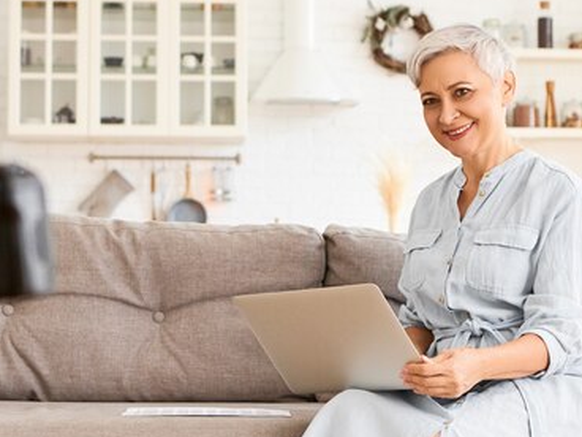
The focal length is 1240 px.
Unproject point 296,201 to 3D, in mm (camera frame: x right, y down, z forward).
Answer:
(27, -83, 6213)

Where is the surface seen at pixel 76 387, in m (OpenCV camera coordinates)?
(-0.52, 0.41, 3.02)

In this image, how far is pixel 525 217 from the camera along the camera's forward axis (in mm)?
2467

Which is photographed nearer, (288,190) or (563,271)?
(563,271)

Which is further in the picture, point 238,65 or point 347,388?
point 238,65

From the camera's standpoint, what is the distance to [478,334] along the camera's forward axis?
8.21 feet

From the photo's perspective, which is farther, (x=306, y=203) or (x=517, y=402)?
(x=306, y=203)

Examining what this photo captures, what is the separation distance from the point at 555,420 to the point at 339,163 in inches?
156

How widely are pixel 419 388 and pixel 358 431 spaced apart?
150 mm

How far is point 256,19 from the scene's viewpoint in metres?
6.20

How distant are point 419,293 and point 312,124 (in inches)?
143

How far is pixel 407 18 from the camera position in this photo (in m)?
6.22

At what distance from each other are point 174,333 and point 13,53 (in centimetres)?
312

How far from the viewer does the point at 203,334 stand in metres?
3.07

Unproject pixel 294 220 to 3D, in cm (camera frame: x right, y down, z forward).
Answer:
(2, 1, 624)

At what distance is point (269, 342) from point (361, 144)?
379 centimetres

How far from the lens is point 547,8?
627 centimetres

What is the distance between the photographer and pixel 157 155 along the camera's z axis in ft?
20.1

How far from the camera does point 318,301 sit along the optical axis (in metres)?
2.30

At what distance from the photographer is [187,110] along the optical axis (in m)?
5.94

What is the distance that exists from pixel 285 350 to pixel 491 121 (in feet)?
2.08
